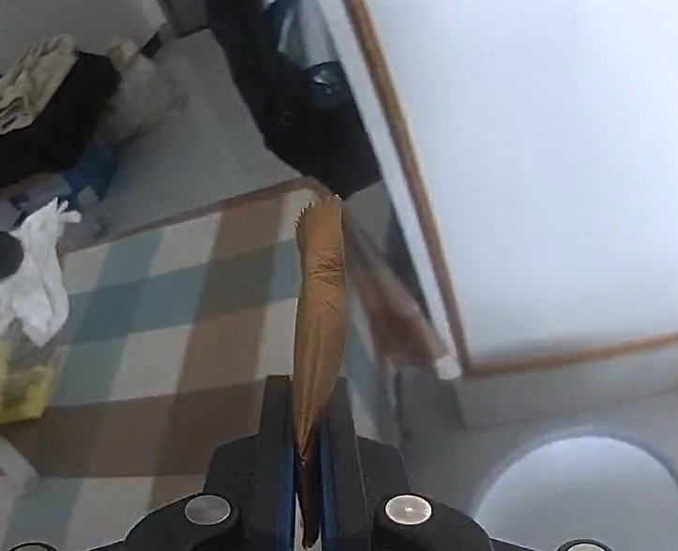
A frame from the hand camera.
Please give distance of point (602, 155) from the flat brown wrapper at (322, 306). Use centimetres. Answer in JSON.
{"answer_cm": 40.5}
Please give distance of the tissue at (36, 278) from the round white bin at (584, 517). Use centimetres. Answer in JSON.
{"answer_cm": 57.2}
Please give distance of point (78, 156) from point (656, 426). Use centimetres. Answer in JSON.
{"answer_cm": 142.4}
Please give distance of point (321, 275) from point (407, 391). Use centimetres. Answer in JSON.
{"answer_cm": 71.7}
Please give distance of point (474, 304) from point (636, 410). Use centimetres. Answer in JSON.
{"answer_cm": 31.4}
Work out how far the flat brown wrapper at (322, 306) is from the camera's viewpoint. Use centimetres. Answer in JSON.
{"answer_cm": 11.7}
